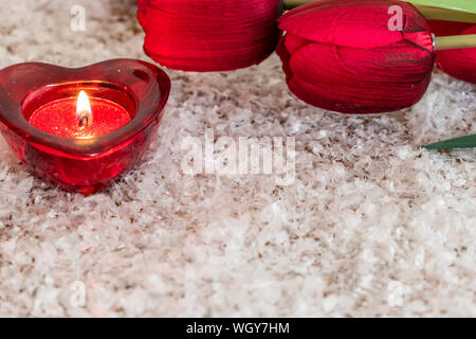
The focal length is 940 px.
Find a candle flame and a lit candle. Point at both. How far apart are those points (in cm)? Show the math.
Candle flame: at (84, 110), depth: about 34.4 cm
Lit candle: at (79, 117), depth: about 34.5 cm
Difference in the image plane: about 0.3 cm
Depth difference = 34.5 - 34.4 = 0.1 cm
Straight-line distance = sqrt(difference in the image plane^2 + depth difference^2) = sqrt(0.3^2 + 0.1^2) = 0.3 cm
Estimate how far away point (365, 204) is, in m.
0.346
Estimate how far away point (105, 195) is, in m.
0.344
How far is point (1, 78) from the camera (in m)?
0.347
